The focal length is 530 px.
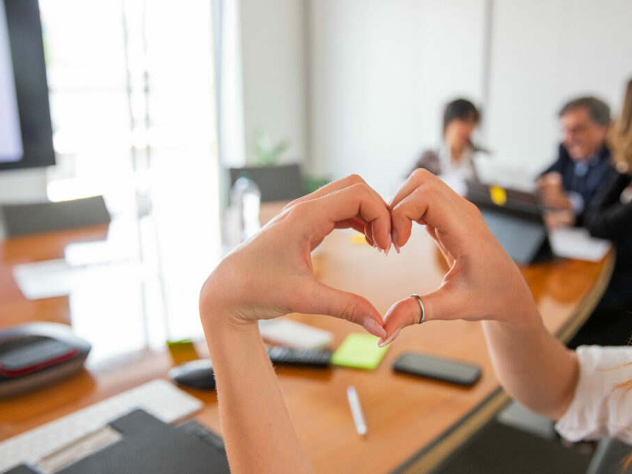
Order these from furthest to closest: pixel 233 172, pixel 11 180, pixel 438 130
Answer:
pixel 438 130, pixel 11 180, pixel 233 172

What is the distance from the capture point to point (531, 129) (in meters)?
4.30

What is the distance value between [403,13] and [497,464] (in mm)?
4549

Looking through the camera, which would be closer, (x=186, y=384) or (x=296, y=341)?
(x=186, y=384)

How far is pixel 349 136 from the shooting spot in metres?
5.47

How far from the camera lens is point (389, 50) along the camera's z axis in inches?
198

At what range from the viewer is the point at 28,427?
0.81 m

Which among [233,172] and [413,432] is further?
[233,172]

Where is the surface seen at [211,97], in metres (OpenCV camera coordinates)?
(-0.98, -1.31, 5.00)

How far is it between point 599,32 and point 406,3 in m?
1.68

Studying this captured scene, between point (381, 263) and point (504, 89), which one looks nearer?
point (381, 263)

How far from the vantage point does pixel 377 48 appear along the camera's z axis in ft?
16.8

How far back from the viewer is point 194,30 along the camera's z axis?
4750 millimetres

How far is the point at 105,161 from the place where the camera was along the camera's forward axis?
4.54 m

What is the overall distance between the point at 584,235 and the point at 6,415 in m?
2.14

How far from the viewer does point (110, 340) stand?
3.67ft

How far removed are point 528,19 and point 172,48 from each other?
297cm

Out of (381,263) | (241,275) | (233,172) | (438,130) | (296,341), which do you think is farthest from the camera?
(438,130)

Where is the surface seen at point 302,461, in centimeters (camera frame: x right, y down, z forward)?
(-2, 26, 62)

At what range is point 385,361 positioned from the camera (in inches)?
39.9

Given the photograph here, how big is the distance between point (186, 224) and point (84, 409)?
149cm

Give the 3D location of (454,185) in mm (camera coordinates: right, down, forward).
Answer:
(636, -236, 2437)

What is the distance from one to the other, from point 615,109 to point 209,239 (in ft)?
11.0
